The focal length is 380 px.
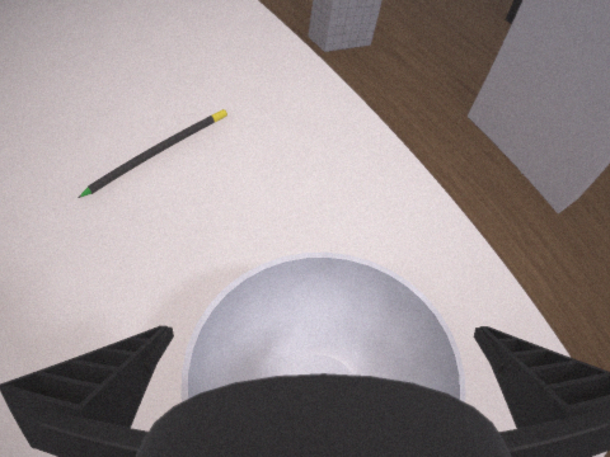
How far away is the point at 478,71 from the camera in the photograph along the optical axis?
1815mm

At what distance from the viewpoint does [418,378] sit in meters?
0.183

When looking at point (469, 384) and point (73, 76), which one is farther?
point (73, 76)

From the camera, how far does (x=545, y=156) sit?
1.241 meters

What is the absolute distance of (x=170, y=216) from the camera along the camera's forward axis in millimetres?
254

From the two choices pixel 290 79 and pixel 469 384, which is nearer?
pixel 469 384

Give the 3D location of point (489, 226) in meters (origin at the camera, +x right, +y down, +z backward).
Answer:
(0.642, -0.007, -1.202)

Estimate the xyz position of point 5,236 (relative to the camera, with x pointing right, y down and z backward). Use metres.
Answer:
(-0.232, 0.006, -0.228)

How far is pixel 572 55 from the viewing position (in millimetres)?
967

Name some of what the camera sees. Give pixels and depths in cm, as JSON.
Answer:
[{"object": "bowl", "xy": [322, 328], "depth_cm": 21.1}, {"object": "pen", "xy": [153, 152], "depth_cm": 27.8}]

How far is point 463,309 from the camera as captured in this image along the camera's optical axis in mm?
235

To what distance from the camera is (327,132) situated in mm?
316

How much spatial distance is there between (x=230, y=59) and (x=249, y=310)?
0.291m

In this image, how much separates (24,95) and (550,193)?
1.608 m

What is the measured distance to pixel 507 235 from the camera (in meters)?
1.189

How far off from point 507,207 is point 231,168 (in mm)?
1271

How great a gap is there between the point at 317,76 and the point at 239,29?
0.134m
